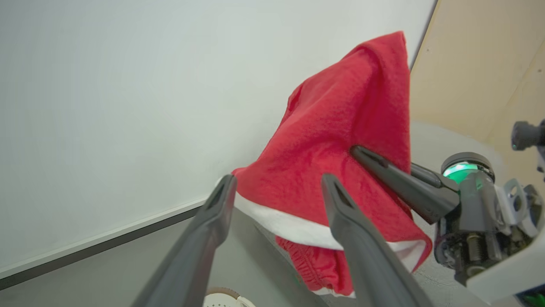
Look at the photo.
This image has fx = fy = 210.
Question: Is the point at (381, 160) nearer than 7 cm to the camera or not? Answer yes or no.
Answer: No.

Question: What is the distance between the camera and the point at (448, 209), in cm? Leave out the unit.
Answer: 14.7

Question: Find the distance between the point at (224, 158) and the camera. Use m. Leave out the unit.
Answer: 0.800

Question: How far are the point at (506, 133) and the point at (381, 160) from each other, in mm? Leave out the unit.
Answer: 1554

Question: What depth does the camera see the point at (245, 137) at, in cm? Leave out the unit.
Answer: 82.1

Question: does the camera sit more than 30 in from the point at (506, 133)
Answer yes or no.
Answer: Yes.

